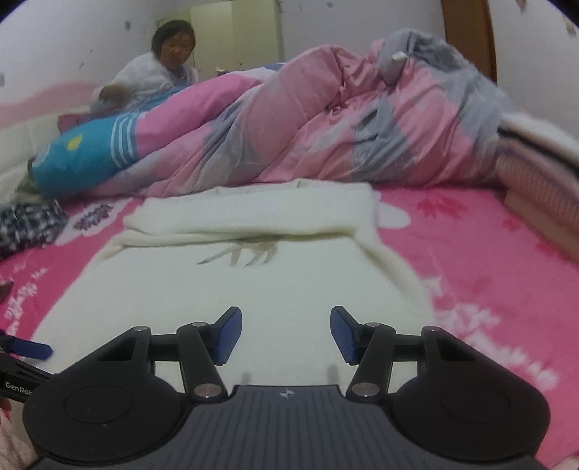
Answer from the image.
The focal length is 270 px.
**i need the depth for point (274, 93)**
0.534 m

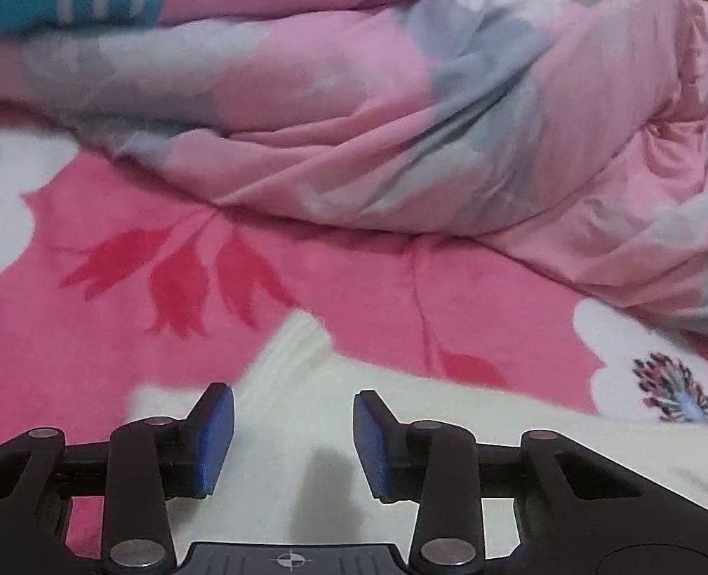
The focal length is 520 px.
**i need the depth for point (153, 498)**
0.071 m

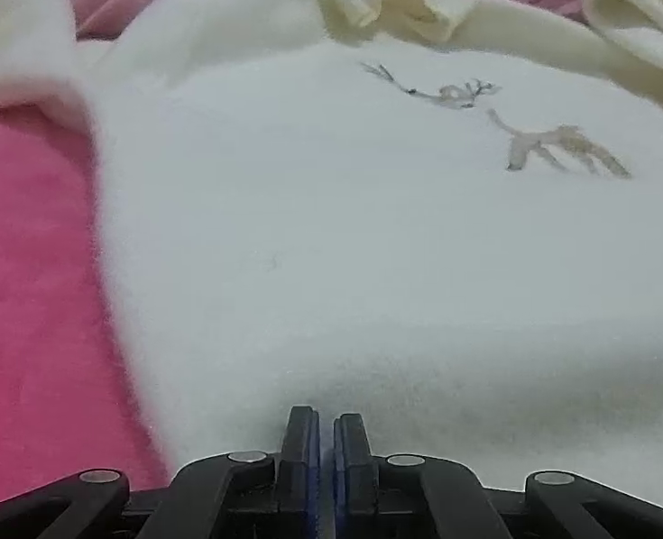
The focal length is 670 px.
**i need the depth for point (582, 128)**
0.424 m

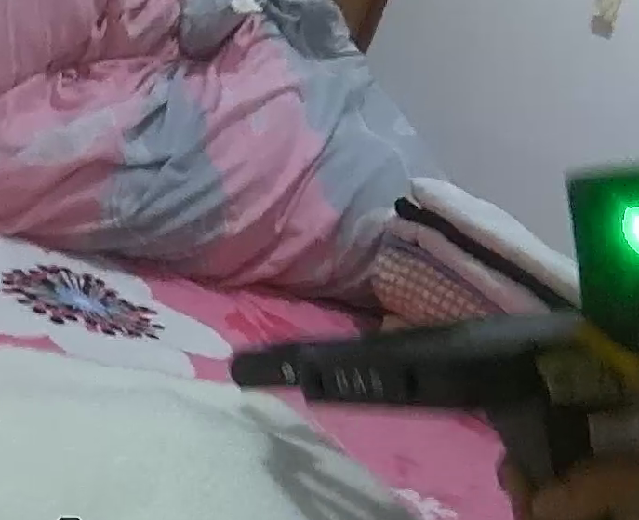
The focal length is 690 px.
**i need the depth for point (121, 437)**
0.217 m

